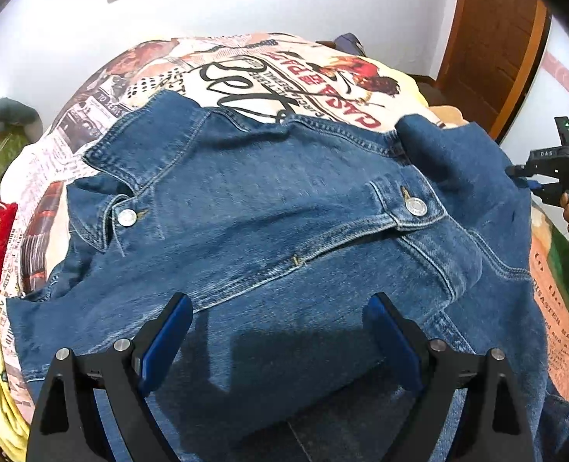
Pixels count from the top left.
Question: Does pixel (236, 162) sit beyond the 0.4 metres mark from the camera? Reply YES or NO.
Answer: NO

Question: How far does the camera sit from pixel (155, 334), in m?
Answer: 0.074

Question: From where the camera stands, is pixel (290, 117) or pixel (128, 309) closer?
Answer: pixel (128, 309)

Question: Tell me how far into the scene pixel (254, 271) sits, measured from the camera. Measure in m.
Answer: 0.145

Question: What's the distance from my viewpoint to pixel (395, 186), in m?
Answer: 0.159

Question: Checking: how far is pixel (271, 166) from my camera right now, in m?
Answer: 0.191

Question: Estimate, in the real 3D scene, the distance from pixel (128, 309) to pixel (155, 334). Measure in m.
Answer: 0.101

